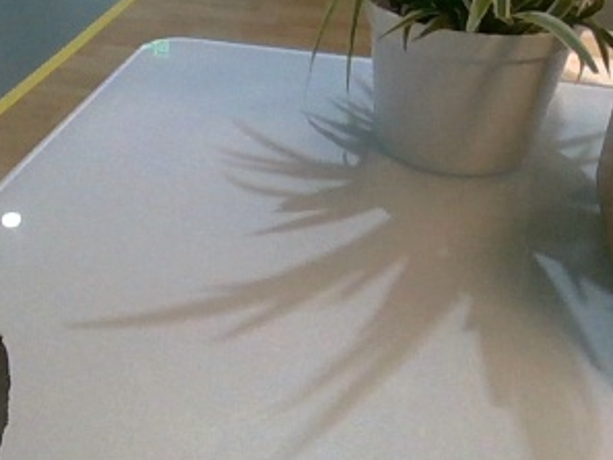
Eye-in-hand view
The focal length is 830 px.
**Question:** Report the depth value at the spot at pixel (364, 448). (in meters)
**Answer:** 0.451m.

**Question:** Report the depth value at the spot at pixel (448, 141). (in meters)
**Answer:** 0.674m.

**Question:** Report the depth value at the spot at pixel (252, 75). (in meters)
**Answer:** 0.854m.

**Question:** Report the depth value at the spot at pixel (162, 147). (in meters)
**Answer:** 0.715m.

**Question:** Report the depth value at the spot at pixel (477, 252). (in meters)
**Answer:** 0.611m.

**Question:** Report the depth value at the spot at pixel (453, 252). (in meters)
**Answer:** 0.609m.

